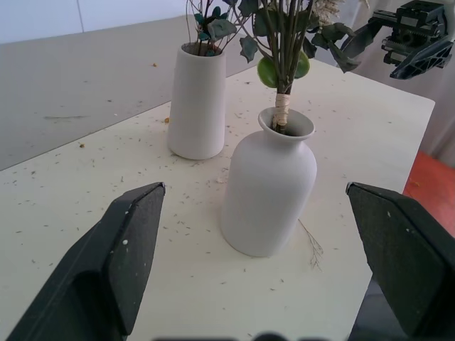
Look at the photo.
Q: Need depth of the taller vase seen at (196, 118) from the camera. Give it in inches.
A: About 13.3 inches from the camera.
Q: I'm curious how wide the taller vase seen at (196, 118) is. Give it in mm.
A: It measures about 65 millimetres.
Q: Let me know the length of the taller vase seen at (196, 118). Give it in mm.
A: It comes to about 130 millimetres.
